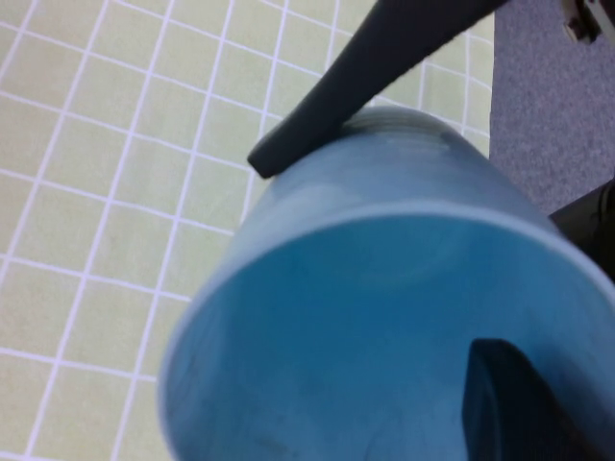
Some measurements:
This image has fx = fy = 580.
Prompt: Estimate the real-world distance between the spot at pixel (135, 71) and the spot at pixel (492, 393). No need to be exact.
Response: That's roughly 297 millimeters.

Prompt: Give me the depth of the spot at pixel (192, 258). No need to be exact.
Response: 312 millimeters, roughly.

Prompt: I'd like the distance from the camera to the spot at pixel (49, 386). No need to be exact.
Response: I'd estimate 268 millimeters.

Prompt: closer one? the spot at pixel (135, 71) / the spot at pixel (135, 360)
Response: The spot at pixel (135, 360) is in front.

Prompt: what is distance of the spot at pixel (71, 436) to the camera
No need to be exact.
Response: Depth: 265 millimeters.

Prompt: Which is more close to camera, the spot at pixel (170, 113) or the spot at pixel (492, 393)?
Response: The spot at pixel (492, 393), it seems.

